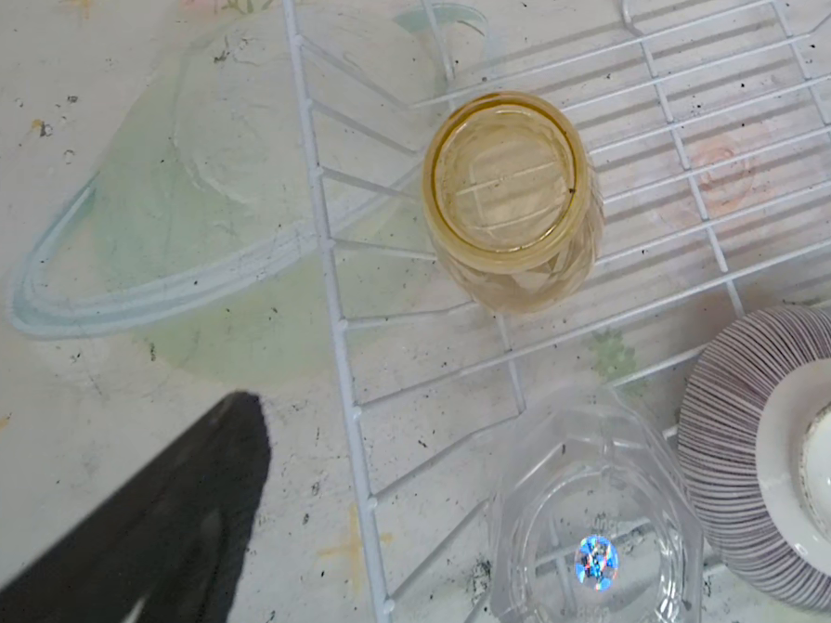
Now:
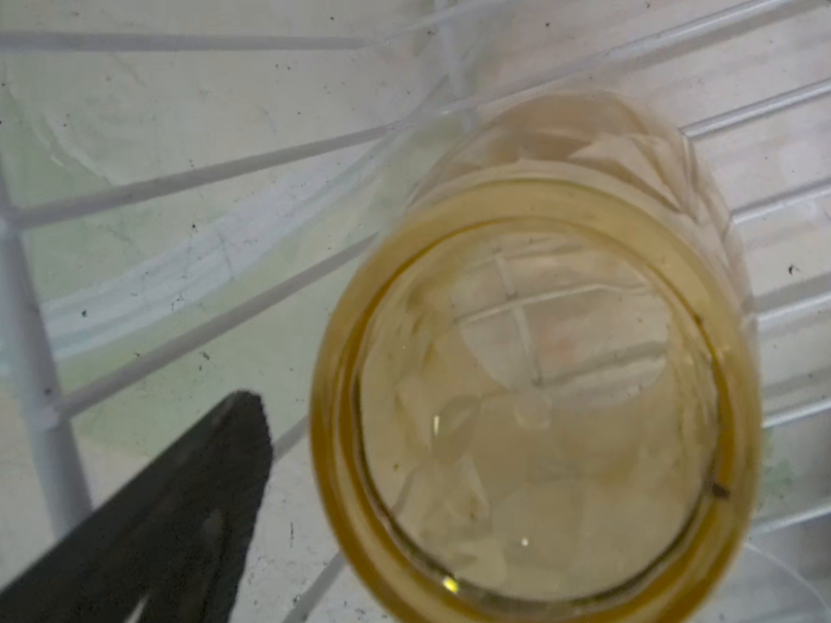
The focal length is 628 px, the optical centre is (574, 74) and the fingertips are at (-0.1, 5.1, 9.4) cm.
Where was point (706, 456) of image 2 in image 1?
[567, 182]
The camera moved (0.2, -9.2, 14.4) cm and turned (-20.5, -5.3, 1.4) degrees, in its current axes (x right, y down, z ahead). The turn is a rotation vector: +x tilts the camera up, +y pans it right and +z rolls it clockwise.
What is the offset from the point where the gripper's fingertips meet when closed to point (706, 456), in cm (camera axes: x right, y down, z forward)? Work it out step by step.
Match in image 1: (567, 182)
Lens distortion: small
Corrected for the turn = (567, 182) rotated by (20.5, 5.3, -1.4) degrees = (626, -46)
Parallax in y = -46 - 456 = -502 px
Pixels from centre = -46 - 74 = -120 px
Depth = (focal length · move down - pixels from centre · move ahead) / parallax = (628 · (-9.2) - (-120) · 14.4) / (-502) = (-5777.6 - (-1728)) / (-502) = -4049.6 / (-502) = 8.1 cm
Right of the camera ≈ 1.7 cm
Down from the camera ≈ 4.6 cm
From the fingertips = (right, down, depth) - fingertips = (1.7, 4.6, 8.1) - (-0.1, 5.1, 9.4) = (1.8, -0.5, -1.3) cm
Between the fingers? maybe
